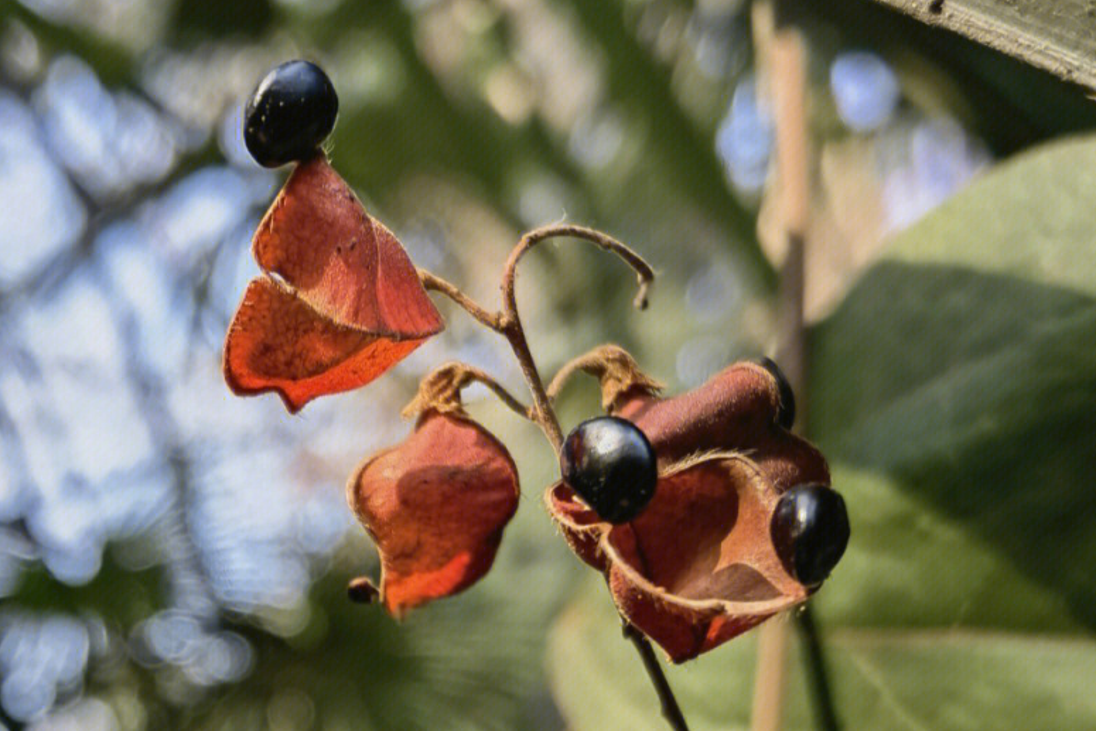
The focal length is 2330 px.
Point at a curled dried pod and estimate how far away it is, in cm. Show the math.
Position in the image: (702, 511)
Opposite edges: (663, 651), (745, 359)
Size in the image = √((745 − 663)² + (651 − 359)²) = 303 px
Physical size ≈ 1.4 cm
Depth = focal length × physical size / size in the image = 2330 × 1.4 / 303 = 10.8 cm
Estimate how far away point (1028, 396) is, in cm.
14.1
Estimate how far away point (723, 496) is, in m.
0.109
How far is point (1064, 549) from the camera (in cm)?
13.9
